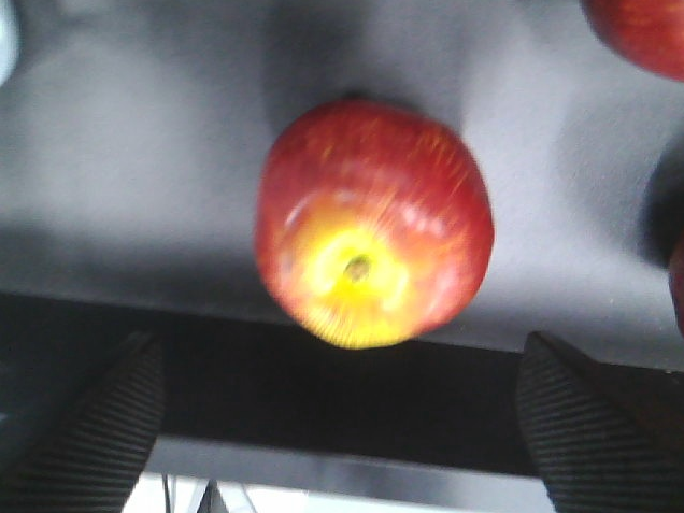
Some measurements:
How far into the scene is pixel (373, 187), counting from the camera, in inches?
5.8 in
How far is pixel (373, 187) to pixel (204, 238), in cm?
12.0 cm
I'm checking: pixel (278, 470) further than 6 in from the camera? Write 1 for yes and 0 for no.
1
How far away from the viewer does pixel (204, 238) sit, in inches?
9.6 in
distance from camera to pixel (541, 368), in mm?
111 mm
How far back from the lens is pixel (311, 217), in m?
0.150 m
